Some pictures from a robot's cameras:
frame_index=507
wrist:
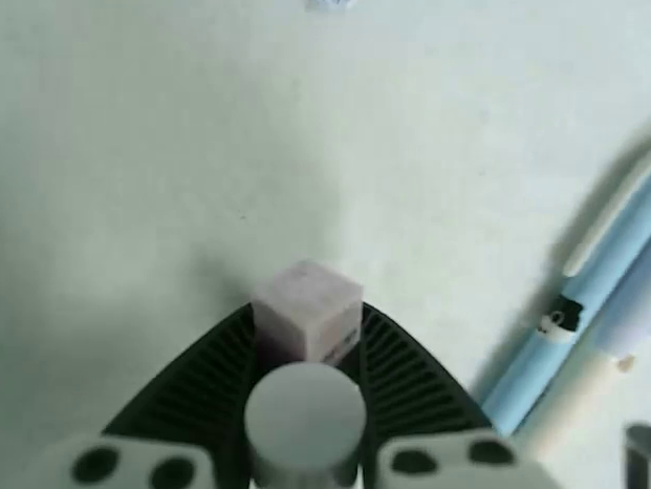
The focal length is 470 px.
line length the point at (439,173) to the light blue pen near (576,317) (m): 0.062
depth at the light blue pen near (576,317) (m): 0.145
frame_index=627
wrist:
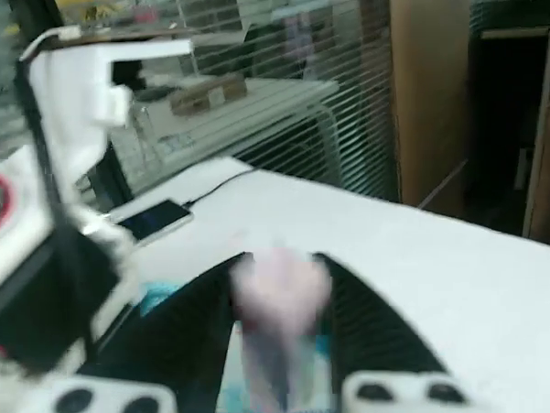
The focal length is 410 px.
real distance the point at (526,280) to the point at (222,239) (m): 0.296
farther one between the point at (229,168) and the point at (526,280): point at (229,168)
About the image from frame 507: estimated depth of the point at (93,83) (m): 0.133
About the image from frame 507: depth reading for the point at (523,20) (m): 0.132
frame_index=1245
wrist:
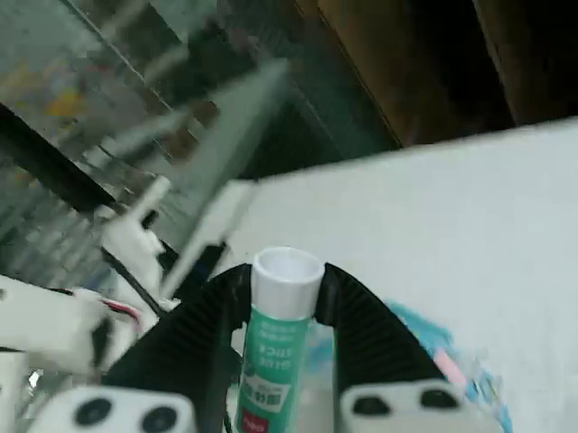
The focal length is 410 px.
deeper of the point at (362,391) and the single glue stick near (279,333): single glue stick near (279,333)
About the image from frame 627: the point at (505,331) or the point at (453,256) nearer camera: point at (505,331)
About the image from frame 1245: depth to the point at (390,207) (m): 0.502
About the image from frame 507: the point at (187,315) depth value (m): 0.149
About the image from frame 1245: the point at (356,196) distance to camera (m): 0.554
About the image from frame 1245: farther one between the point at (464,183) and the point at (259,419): point at (464,183)
